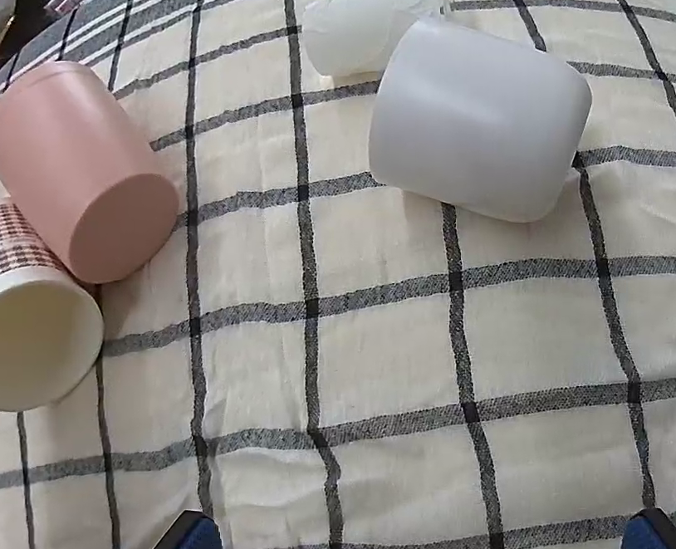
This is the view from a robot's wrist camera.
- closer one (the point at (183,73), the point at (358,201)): The point at (358,201)
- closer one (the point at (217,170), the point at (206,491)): The point at (206,491)
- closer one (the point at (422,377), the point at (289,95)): The point at (422,377)
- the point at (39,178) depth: 19.5 cm
